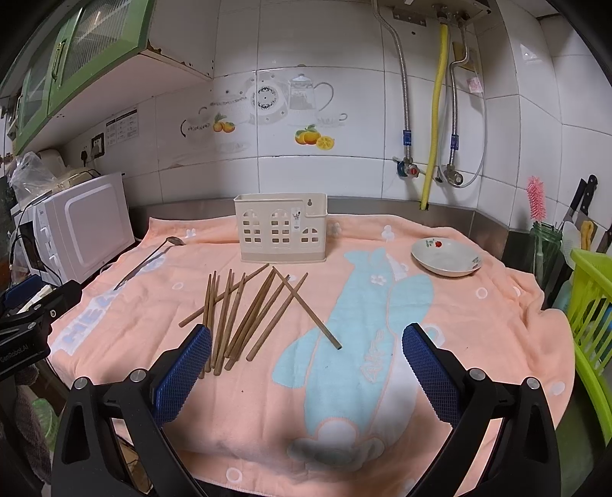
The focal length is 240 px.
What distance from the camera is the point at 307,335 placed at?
0.326 meters

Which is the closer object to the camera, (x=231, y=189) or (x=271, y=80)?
(x=271, y=80)

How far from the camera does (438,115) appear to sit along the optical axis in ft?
1.424

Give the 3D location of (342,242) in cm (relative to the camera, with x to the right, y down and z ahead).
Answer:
(9.8, -4.5, 61.1)

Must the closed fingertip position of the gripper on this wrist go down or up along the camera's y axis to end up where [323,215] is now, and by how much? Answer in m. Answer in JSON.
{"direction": "up", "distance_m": 0.129}

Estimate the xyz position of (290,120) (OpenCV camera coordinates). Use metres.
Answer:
(-0.036, -0.357, 0.525)

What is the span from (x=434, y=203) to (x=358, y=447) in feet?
2.033

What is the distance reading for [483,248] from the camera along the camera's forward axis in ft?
1.756

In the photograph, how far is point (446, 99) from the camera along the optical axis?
44.8cm

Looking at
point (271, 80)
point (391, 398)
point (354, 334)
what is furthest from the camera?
point (271, 80)

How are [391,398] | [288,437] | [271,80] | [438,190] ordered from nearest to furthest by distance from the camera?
[288,437] < [391,398] < [271,80] < [438,190]

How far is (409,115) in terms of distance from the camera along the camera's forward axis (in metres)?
0.485

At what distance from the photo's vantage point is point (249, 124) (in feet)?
1.746

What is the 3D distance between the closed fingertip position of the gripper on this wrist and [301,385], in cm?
16.4

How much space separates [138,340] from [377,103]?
72.3cm

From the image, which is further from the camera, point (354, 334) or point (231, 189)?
point (231, 189)

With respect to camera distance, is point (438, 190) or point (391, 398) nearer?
point (391, 398)

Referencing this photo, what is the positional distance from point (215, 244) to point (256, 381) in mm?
443

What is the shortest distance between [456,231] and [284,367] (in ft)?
1.876

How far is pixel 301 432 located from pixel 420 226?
1.843ft

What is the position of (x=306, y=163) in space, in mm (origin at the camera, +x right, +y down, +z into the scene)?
(3, -252, 576)

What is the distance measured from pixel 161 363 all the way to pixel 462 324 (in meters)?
0.406

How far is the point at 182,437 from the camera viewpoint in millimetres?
173

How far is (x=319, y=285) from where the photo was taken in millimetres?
444

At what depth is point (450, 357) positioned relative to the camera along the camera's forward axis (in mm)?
73

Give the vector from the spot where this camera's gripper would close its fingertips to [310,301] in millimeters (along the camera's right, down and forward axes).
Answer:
(8, 33, 271)

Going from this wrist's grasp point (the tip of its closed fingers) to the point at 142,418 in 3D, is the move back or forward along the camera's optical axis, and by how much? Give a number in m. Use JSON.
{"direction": "back", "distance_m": 0.085}
